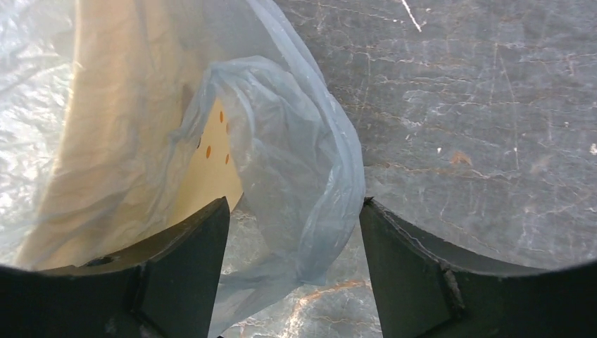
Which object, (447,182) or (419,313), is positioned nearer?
(419,313)

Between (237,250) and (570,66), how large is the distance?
0.375 metres

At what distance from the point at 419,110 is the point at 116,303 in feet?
0.995

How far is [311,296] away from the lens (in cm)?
30.4

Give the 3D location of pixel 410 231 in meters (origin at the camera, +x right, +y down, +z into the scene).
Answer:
(0.036, 0.020, 0.098)

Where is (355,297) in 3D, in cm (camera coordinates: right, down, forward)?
(5.8, 12.6, 30.1)

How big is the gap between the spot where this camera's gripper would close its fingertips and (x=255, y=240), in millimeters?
175

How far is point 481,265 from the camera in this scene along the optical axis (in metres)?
0.070

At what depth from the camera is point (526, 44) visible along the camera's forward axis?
29.7 cm

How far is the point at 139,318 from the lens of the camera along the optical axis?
0.065 metres

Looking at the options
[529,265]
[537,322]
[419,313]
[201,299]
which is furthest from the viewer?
[529,265]

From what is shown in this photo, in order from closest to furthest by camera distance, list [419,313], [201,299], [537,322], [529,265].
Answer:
[537,322] < [419,313] < [201,299] < [529,265]

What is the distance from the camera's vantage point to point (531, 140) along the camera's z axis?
29.4 cm

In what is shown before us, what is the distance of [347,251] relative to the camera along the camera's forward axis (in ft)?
0.993

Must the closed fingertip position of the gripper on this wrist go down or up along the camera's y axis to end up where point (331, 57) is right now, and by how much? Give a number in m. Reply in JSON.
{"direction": "up", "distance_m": 0.132}

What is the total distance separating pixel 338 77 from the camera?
31.0cm

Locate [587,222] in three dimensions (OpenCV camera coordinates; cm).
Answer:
(27.6, 5.0, 28.7)

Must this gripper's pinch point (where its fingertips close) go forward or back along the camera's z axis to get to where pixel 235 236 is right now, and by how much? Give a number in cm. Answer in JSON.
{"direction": "forward", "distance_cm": 16.2}

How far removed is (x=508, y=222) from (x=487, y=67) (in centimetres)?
15.3

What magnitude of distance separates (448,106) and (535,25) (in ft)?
0.379

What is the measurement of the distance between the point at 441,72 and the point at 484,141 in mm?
81

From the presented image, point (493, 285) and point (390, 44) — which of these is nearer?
point (493, 285)

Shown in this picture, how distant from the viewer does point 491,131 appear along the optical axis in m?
0.297

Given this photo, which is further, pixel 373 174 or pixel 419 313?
pixel 373 174

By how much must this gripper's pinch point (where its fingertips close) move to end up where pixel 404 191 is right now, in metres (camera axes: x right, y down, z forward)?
(0.108, 0.005, 0.151)

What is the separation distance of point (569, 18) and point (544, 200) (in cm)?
17.9

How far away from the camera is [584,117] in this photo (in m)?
0.291
